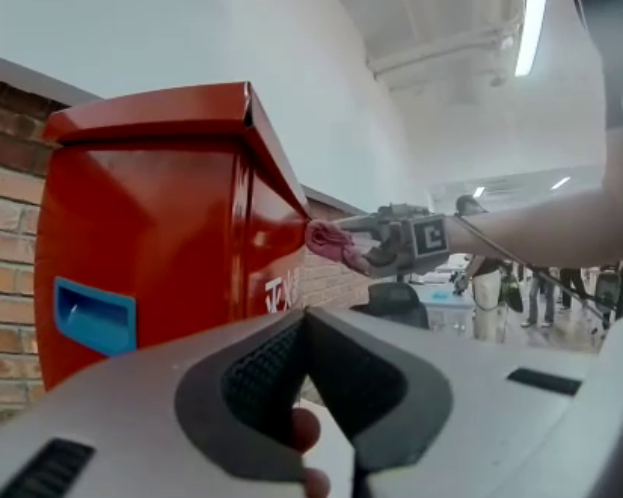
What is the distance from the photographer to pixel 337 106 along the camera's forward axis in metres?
1.001

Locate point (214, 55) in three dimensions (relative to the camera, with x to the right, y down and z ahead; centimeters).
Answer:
(-24.8, -47.8, 41.2)

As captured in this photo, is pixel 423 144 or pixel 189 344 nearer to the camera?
pixel 189 344

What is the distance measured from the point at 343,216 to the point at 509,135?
9.144ft

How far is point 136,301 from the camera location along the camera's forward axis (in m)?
0.103

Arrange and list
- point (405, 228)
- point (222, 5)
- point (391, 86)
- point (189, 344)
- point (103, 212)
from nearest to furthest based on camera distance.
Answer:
point (189, 344)
point (103, 212)
point (405, 228)
point (222, 5)
point (391, 86)

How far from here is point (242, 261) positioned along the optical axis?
0.387 feet

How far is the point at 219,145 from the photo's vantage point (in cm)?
10.1

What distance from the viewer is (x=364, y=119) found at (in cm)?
133.6

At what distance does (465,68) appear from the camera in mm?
1615

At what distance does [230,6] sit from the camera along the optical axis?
1.328 ft

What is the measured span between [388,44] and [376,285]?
6.665 ft

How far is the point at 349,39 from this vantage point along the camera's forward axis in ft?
3.835

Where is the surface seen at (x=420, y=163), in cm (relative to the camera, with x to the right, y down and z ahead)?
(153.3, -113.2, 284.8)

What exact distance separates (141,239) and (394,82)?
9.081 ft

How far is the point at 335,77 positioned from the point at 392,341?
1.306m

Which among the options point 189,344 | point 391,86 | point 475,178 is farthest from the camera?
point 475,178

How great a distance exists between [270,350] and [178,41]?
24.20 inches

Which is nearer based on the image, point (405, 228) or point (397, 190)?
point (405, 228)

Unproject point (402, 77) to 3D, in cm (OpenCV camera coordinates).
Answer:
(100.0, -176.5, 188.6)

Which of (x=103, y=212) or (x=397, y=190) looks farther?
(x=397, y=190)

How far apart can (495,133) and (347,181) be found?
2.743 m

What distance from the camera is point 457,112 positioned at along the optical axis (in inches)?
89.60
